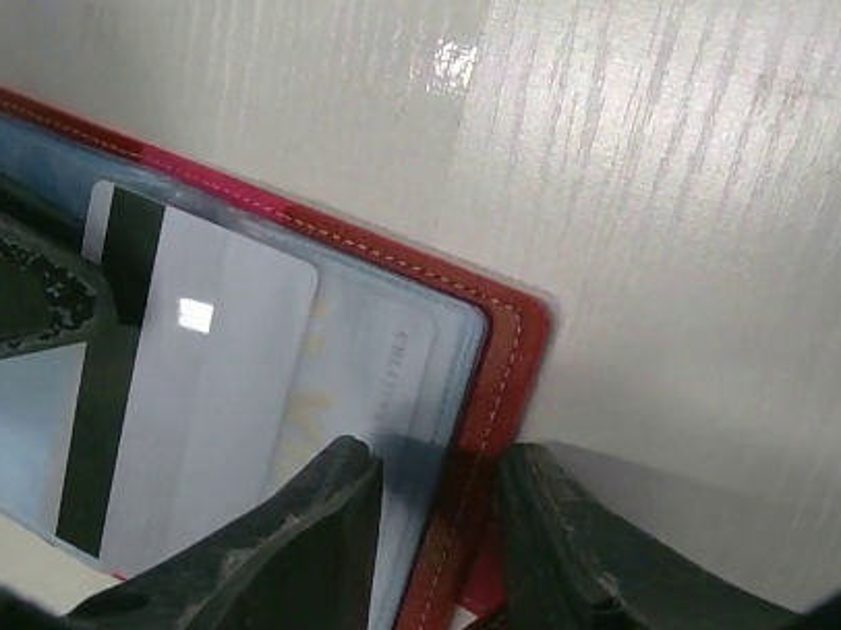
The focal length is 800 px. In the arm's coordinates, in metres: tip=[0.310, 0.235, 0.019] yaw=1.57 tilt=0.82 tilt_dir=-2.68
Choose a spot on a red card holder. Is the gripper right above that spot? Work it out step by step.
Red card holder: pixel (510, 359)
Spot straight below the gripper: (463, 464)
Offset right in the picture ≈ 0.008 m
Offset up in the picture ≈ 0.020 m
Picture right, in the arm's axes = (cos(yaw), sin(yaw)) = (cos(1.57), sin(1.57)) = (0.001, 1.000)
Picture up, in the arm's axes = (-sin(yaw), cos(yaw)) = (-1.000, 0.001)
Move = offset right · picture right + offset up · picture up = 0.008 · (0.001, 1.000) + 0.020 · (-1.000, 0.001) = (-0.020, 0.008) m
Goal = tip + move = (0.310, 0.235) + (-0.020, 0.008) = (0.290, 0.243) m
Distance to move = √((-0.020)² + 0.008²) = 0.022 m
Lined up (within 0.02 m)? 0.022 ≥ 0.02, so no
